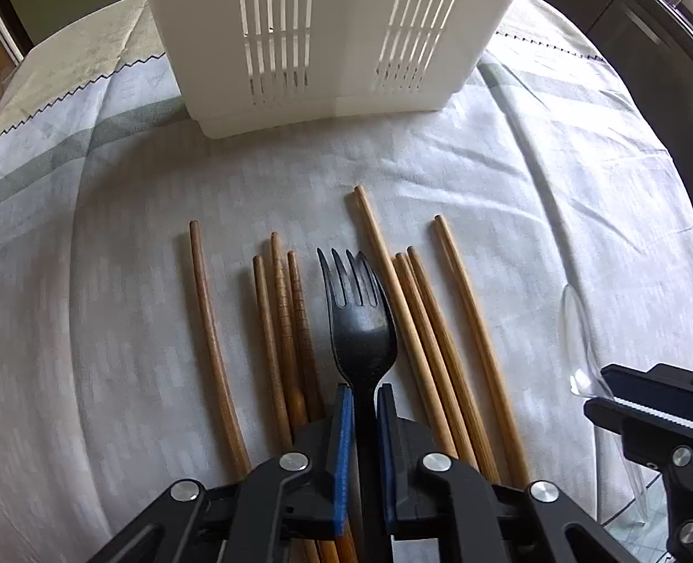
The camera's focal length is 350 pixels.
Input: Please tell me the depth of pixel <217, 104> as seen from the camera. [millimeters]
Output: 130 mm.
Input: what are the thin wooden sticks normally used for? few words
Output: picking up food
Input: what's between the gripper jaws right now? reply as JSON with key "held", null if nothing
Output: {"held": "black fork"}
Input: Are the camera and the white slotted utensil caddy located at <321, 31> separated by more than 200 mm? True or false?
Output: False.
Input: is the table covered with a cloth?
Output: Yes, a pale grey cloth covers it.
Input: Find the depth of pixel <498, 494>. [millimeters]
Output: 66 mm.
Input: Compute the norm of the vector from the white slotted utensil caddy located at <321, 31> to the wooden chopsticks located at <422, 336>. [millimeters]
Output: 126 mm.
